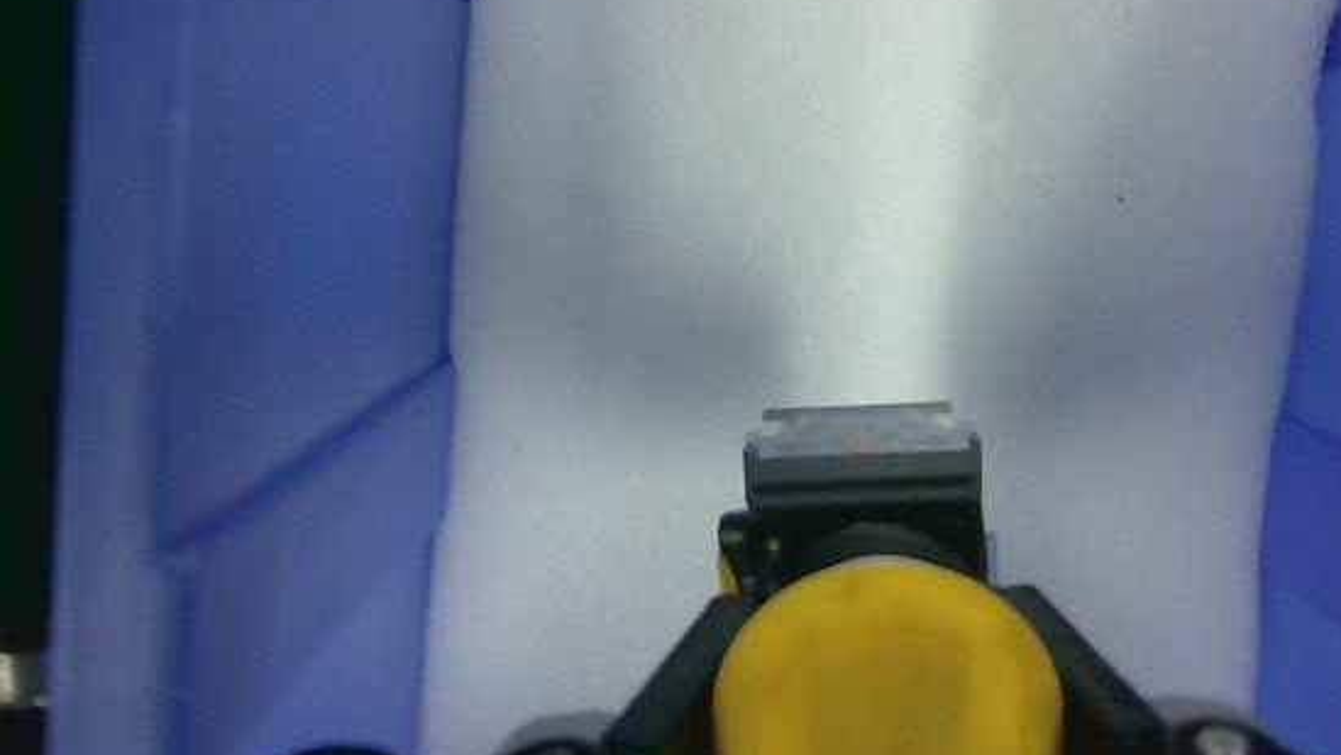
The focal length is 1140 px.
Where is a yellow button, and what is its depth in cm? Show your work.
Position in the image: (887, 695)
Endpoints: (716, 692), (1061, 692)
Span in pixels = 1061 - 716 = 345 px
Actual span ≈ 3.7 cm
Distance from the camera = focal length * actual span / span in pixels = 1140 * 3.7 / 345 = 12.2 cm
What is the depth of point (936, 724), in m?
0.116
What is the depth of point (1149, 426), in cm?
23.2
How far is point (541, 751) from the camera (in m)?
0.110
